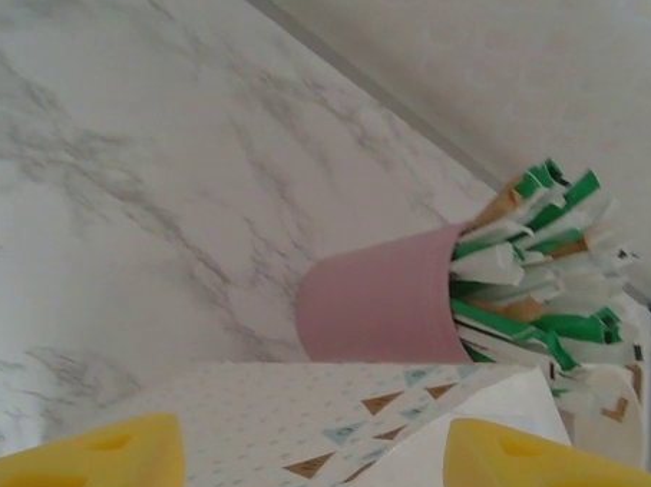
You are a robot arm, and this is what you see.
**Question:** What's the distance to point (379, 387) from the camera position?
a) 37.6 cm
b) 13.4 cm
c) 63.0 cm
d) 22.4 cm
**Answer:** d)

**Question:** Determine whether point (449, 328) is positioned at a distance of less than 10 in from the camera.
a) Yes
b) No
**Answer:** b)

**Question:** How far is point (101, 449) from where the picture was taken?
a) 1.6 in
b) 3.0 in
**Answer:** b)

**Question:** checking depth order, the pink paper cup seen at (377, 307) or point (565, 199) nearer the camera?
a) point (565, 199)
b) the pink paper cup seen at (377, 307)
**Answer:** a)

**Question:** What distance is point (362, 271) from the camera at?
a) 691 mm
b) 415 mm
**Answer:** b)

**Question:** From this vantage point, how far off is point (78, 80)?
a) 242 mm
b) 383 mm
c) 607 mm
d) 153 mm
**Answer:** b)

